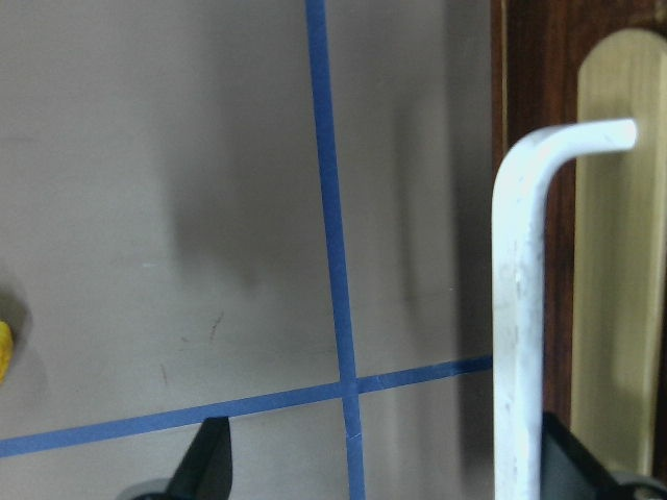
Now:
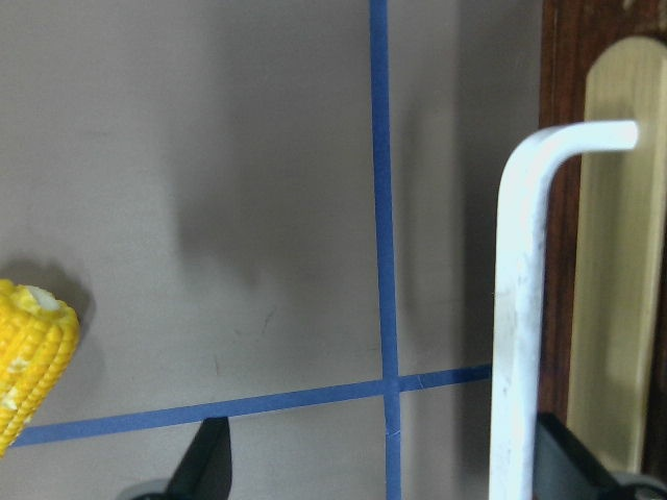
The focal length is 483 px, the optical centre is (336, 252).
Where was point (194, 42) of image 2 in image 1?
[120, 39]
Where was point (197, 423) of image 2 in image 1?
[149, 433]
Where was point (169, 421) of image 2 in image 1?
[118, 433]
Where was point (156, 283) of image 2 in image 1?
[95, 293]
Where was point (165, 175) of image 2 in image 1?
[97, 180]
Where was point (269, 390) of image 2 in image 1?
[221, 397]
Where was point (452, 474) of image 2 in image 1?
[418, 475]
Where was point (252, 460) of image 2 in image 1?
hidden
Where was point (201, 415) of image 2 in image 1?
[152, 424]
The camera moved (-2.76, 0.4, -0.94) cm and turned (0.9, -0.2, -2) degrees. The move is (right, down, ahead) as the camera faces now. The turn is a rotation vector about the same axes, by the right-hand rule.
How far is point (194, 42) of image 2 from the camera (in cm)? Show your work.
In image 1: (120, 39)
Lens distortion: small
With the camera's turn undone = (120, 39) rotated by (-0.9, 0.2, 2) degrees = (131, 41)
Parallax in x = 131 - 194 = -63 px
Pixels from centre = 131 - 336 = -205 px
Depth = (focal length * move right - pixels from centre * move ahead) / parallax = (483 * (-2.76) - (-205) * (-0.94)) / (-63) = (-1333.08 - 192.7) / (-63) = -1525.78 / (-63) = 24.2 cm
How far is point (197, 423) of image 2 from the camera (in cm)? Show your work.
In image 1: (149, 433)
Lens distortion: small
With the camera's turn undone = (149, 433) rotated by (-0.9, 0.2, 2) degrees = (143, 435)
Parallax in x = 143 - 197 = -54 px
Pixels from centre = 143 - 336 = -193 px
Depth = (focal length * move right - pixels from centre * move ahead) / parallax = (483 * (-2.76) - (-193) * (-0.94)) / (-54) = (-1333.08 - 181.42) / (-54) = -1514.5 / (-54) = 28.0 cm
